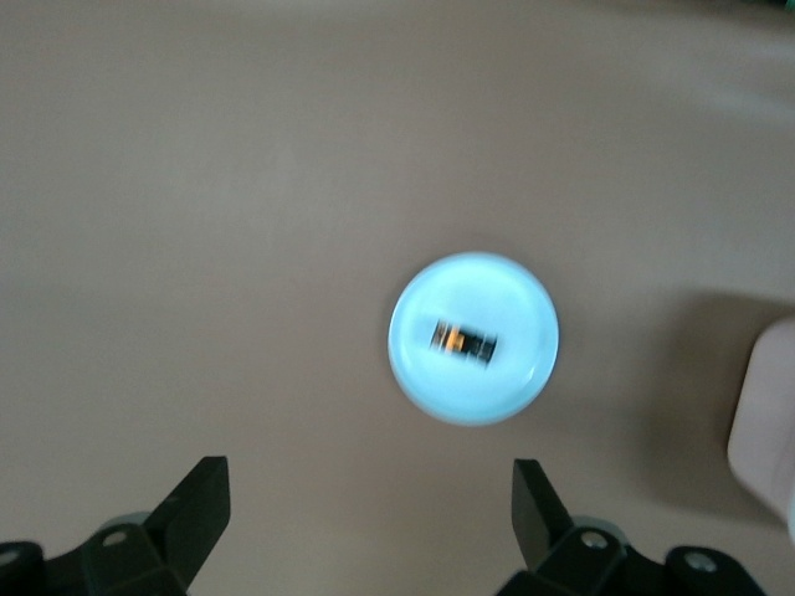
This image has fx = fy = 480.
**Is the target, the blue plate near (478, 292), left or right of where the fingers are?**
Right

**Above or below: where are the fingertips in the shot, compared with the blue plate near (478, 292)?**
Below

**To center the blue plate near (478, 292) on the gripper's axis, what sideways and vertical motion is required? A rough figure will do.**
Right 10 cm, then up 4 cm

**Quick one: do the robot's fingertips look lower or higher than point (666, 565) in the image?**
Higher

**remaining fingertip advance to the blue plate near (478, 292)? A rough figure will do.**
38 cm

